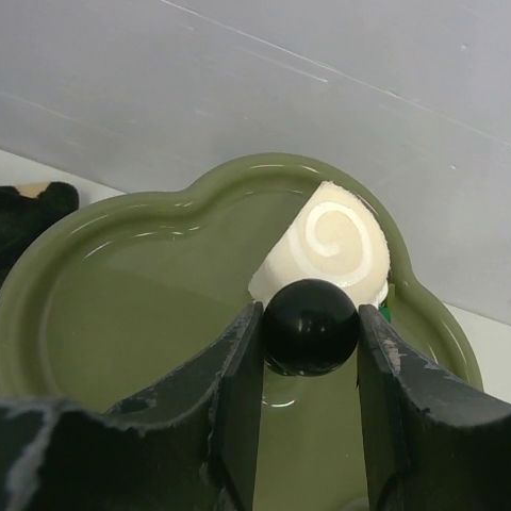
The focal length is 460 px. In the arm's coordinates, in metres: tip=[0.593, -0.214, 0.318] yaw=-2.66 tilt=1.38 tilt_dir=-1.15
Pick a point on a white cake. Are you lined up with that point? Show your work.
White cake: pixel (331, 249)
Where the gripper would land if lowered straight down: (312, 314)
Error right in the picture ≈ 0.014 m
Error up in the picture ≈ 0.035 m
Picture right, in the arm's axes = (cos(yaw), sin(yaw)) = (cos(-2.66), sin(-2.66)) = (-0.886, -0.463)
Picture up, in the arm's axes = (-sin(yaw), cos(yaw)) = (0.463, -0.886)
Move = error right × picture right + error up × picture up = 0.014 × (-0.886, -0.463) + 0.035 × (0.463, -0.886) = (0.004, -0.037) m
New position = tip + move = (0.593, -0.214) + (0.004, -0.037) = (0.597, -0.251) m
Length of the move = √(0.004² + (-0.037)²) = 0.037 m
Lined up (within 0.02 m)? 0.037 ≥ 0.02, so no
